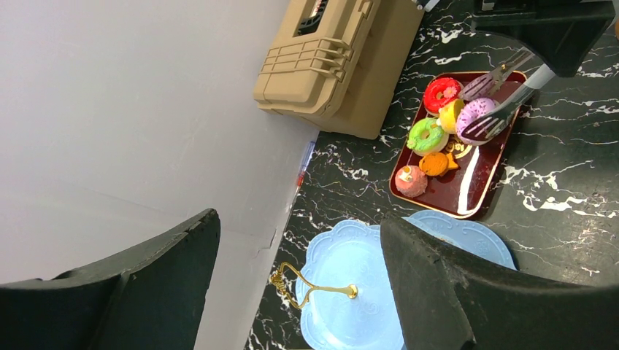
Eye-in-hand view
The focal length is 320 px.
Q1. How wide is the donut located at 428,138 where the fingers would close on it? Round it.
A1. Close to 6 centimetres.

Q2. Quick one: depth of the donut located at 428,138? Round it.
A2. 53 centimetres, roughly.

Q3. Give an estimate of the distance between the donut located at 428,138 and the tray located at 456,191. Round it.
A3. 10 centimetres

